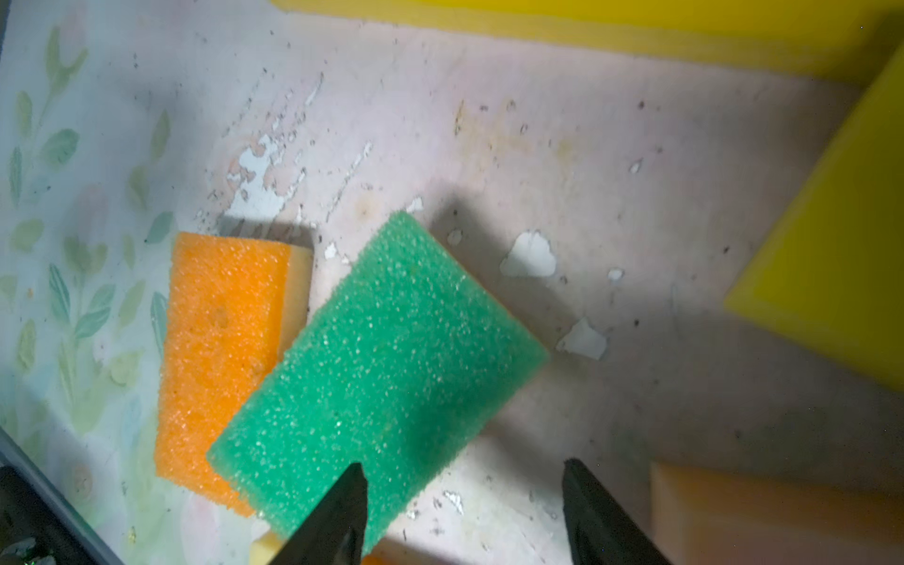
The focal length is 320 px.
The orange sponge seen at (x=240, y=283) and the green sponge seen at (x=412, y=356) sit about 0.099 m from each other.
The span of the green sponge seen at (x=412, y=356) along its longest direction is 0.110 m.
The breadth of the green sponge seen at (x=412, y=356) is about 0.065 m.
